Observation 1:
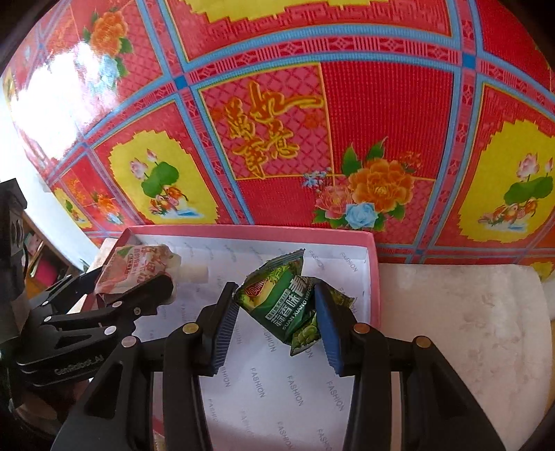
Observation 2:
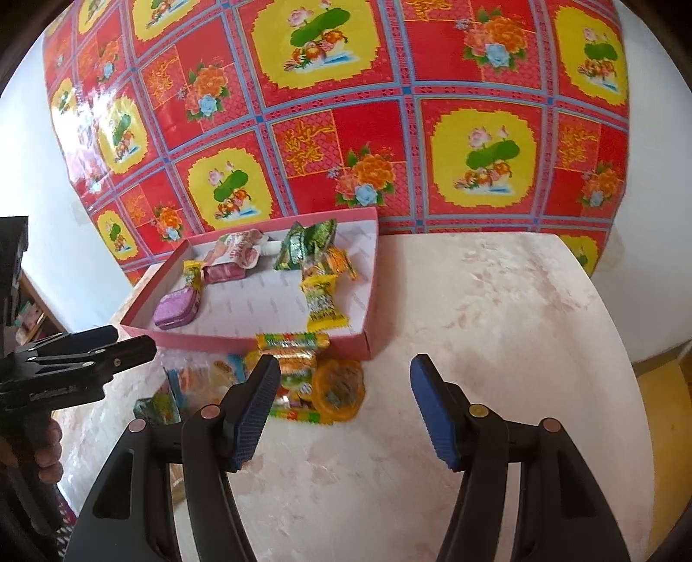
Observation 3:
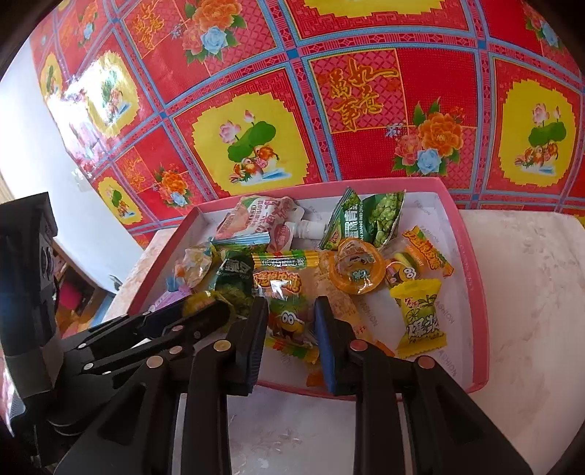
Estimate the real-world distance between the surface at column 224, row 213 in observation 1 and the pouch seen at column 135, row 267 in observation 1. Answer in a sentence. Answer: A straight line from the surface at column 224, row 213 in observation 1 to the pouch seen at column 135, row 267 in observation 1 would be 8.6 cm long.
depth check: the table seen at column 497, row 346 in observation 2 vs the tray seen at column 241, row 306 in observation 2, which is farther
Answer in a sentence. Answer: Of the table seen at column 497, row 346 in observation 2 and the tray seen at column 241, row 306 in observation 2, the one with the larger depth is the tray.
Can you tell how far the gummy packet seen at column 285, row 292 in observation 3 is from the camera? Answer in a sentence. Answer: The scene depth at the gummy packet seen at column 285, row 292 in observation 3 is 11.8 cm.
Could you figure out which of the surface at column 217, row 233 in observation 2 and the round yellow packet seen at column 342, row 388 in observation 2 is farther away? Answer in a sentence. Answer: Ranking the surface at column 217, row 233 in observation 2 and the round yellow packet seen at column 342, row 388 in observation 2 by depth, the farther comes out as the surface at column 217, row 233 in observation 2.
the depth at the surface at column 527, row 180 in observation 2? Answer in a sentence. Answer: In camera coordinates, the surface at column 527, row 180 in observation 2 has a depth of 22.0 cm.
